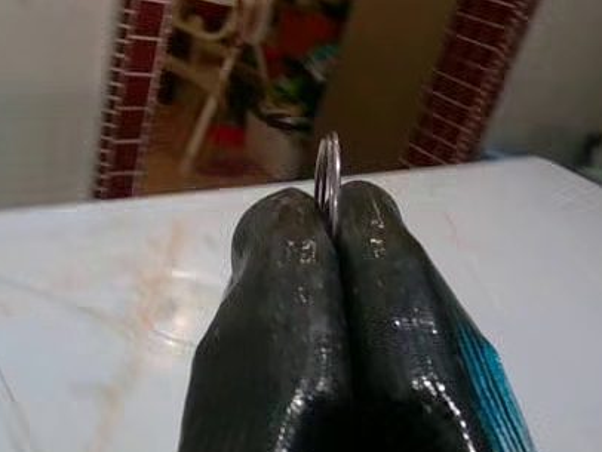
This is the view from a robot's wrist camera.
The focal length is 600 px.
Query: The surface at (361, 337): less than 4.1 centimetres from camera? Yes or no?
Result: No.
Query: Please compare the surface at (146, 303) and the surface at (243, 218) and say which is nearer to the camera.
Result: The surface at (243, 218).
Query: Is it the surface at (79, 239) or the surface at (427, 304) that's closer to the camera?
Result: The surface at (427, 304).
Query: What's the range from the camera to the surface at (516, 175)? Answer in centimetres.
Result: ~84.1 centimetres.
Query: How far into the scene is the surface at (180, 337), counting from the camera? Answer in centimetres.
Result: ~31.5 centimetres.
